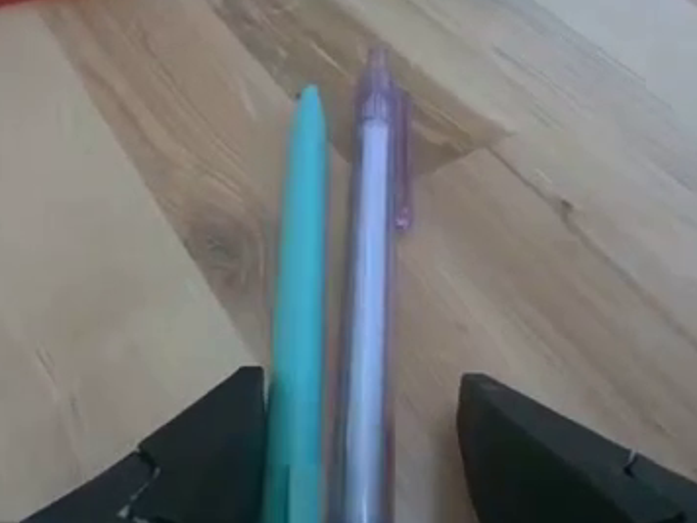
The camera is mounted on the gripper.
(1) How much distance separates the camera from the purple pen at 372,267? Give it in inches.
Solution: 4.2 inches
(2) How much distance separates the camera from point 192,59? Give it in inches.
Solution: 5.4 inches
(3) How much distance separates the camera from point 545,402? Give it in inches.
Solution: 4.0 inches
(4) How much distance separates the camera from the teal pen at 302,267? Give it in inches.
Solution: 4.1 inches
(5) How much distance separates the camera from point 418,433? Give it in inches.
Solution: 3.8 inches
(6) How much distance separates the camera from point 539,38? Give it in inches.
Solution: 6.1 inches
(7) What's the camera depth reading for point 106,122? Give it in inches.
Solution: 4.9 inches
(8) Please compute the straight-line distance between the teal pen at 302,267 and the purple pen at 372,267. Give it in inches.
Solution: 0.5 inches
